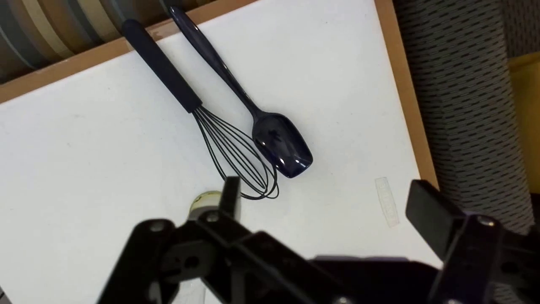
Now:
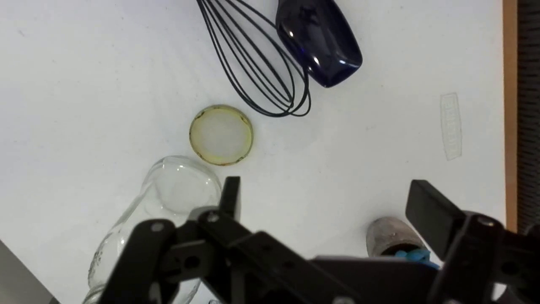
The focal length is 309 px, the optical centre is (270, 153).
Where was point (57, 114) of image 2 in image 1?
[86, 203]
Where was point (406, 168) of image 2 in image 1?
[357, 232]
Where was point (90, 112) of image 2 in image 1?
[112, 201]
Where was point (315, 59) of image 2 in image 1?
[281, 159]
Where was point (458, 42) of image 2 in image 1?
[380, 144]
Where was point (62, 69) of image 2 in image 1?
[95, 170]
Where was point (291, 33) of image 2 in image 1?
[263, 143]
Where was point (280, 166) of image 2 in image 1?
hidden
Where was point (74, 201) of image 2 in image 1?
[89, 275]
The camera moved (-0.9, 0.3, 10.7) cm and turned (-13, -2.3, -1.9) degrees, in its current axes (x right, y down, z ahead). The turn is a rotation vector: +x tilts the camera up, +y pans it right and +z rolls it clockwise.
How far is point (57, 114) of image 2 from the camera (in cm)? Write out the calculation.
Match in image 1: (86, 203)
Lens distortion: small
Without the rotation = (86, 203) rotated by (13, 2.3, 1.9) degrees = (104, 126)
Disparity in x = 104 − 57 = 47 px
Pixels from centre = 104 − 270 = -166 px
Depth = (focal length × move right − pixels from centre × move ahead) ÷ disparity = (309 × (-0.9) − (-166) × 10.7) ÷ 47 = (-278.1 − (-1776.2)) ÷ 47 = 1498.1 ÷ 47 = 31.9 cm
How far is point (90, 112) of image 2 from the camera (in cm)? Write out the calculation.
Match in image 1: (112, 201)
Lens distortion: small
Without the rotation = (112, 201) rotated by (13, 2.3, 1.9) degrees = (128, 125)
Disparity in x = 128 − 90 = 38 px
Pixels from centre = 128 − 270 = -142 px
Depth = (focal length × move right − pixels from centre × move ahead) ÷ disparity = (309 × (-0.9) − (-142) × 10.7) ÷ 38 = (-278.1 − (-1519.4)) ÷ 38 = 1241.3 ÷ 38 = 32.7 cm
